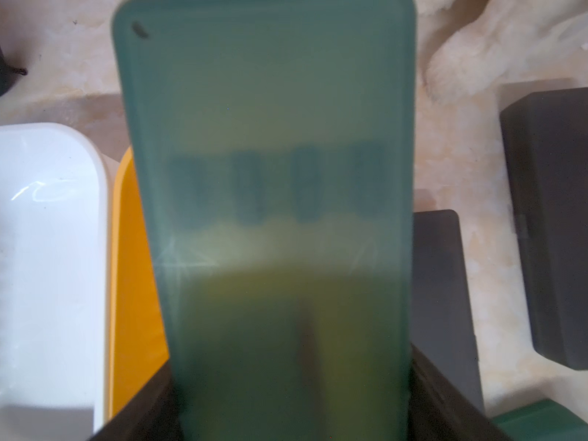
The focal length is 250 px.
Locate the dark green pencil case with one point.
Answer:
[269,191]

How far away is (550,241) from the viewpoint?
0.611ft

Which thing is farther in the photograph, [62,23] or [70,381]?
[62,23]

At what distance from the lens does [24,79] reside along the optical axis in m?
0.243

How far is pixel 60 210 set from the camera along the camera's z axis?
22.7 centimetres

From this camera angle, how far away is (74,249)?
22.4cm

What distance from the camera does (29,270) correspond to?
0.223 metres

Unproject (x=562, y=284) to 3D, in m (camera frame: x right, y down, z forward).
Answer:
(0.197, 0.044, 0.183)

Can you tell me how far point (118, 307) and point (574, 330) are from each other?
314 millimetres

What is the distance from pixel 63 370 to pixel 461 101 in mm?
418

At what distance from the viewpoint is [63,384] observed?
0.702 feet

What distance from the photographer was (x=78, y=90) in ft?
0.787

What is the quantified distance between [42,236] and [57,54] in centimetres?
17.0

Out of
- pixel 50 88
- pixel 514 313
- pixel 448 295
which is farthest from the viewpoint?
pixel 50 88

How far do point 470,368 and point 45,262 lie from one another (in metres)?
0.364

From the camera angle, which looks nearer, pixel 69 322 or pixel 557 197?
pixel 557 197

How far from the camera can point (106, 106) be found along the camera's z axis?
0.238 metres

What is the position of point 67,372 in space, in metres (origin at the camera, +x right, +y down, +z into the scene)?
(-0.196, 0.123, 0.215)
